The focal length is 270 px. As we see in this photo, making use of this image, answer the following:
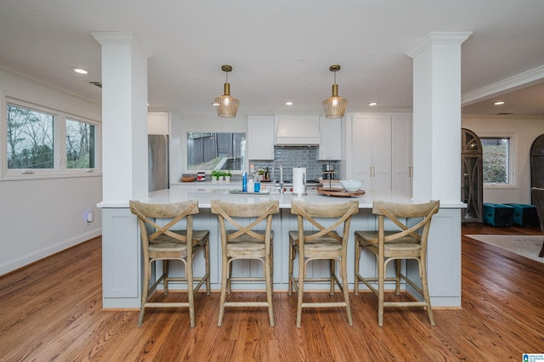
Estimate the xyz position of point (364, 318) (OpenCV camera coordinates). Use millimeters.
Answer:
(729, 1085, 2104)

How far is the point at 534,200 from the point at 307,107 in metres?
3.67

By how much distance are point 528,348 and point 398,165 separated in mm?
3632

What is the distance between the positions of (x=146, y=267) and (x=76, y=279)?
1.51 m

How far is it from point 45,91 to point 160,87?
148 cm

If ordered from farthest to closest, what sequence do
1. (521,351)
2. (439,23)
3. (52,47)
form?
(52,47) → (439,23) → (521,351)

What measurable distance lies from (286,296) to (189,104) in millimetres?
3726

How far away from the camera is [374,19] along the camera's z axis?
6.72ft

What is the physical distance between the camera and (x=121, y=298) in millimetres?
2258

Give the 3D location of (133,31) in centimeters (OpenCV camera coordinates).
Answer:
(-115, -125, 222)

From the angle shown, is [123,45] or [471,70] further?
[471,70]

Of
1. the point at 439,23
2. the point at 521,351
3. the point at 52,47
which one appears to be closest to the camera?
the point at 521,351

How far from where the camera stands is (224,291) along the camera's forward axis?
6.53 ft

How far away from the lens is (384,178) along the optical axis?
16.4 feet

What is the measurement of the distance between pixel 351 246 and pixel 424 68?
5.77 feet

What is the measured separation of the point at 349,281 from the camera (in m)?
2.58

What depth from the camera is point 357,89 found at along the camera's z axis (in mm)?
3848

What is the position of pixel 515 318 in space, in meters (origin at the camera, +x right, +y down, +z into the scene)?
(1.92, 1.08, 2.10)

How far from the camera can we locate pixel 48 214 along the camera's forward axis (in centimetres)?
362

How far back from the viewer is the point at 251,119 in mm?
5328

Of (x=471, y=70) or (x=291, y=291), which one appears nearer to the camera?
(x=291, y=291)

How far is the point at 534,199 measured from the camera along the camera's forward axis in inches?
146
